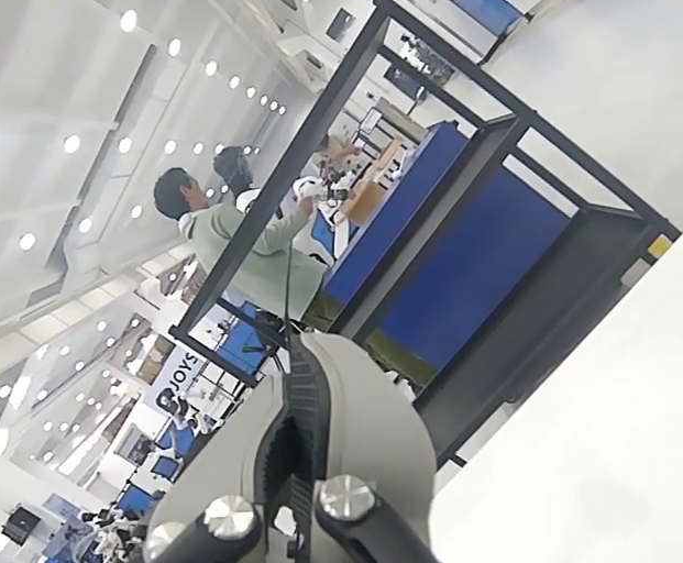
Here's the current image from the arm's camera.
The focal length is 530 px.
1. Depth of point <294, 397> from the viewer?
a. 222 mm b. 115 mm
b
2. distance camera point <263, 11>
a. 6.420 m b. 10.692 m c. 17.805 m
a
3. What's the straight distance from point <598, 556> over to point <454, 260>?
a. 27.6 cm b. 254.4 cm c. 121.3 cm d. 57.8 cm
c
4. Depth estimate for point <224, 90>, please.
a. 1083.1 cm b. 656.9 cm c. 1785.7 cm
b
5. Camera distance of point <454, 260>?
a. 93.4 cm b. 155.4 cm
b
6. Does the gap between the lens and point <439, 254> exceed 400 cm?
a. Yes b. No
b
